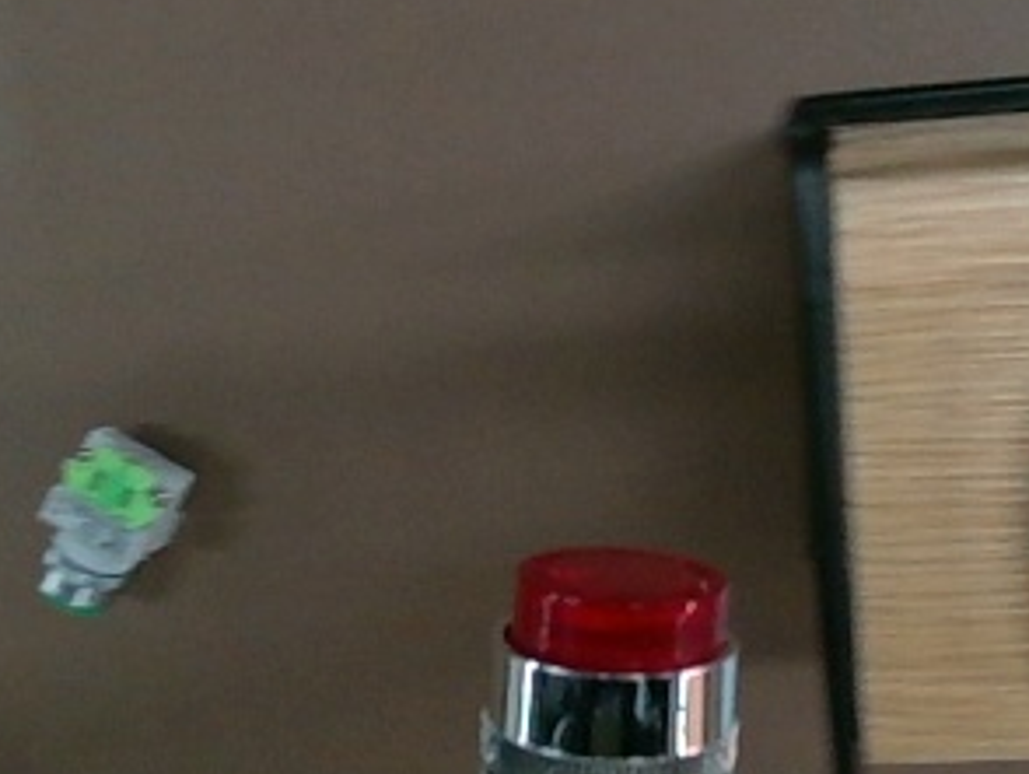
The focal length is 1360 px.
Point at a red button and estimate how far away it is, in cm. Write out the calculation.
Pixel: (617, 709)
Opposite edges: (485, 714), (737, 728)
Span in the image = √((737 - 485)² + (728 - 714)²) = 252 px
Real span ≈ 2.8 cm
Distance = focal length × real span / span in the image = 1360 × 2.8 / 252 = 15.1 cm
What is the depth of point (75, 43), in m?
0.476
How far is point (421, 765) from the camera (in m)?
0.510
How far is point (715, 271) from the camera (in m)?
0.473
